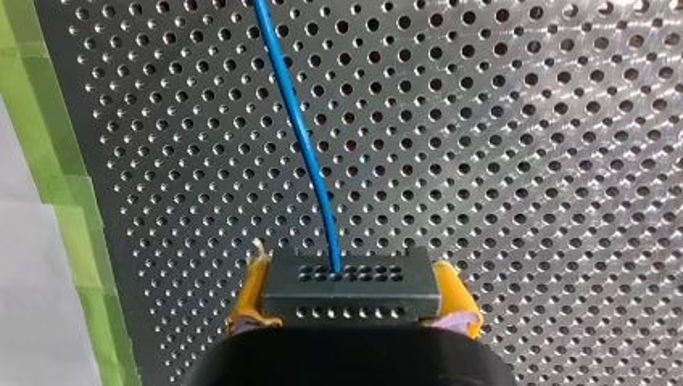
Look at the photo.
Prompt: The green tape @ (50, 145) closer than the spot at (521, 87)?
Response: no

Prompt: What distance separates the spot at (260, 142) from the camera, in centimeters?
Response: 35.7 centimeters

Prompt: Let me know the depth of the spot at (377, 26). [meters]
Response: 0.320 meters

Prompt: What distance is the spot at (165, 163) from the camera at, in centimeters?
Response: 37.5 centimeters

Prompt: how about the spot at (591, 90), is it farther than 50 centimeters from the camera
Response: no

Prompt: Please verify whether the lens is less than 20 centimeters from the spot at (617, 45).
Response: no

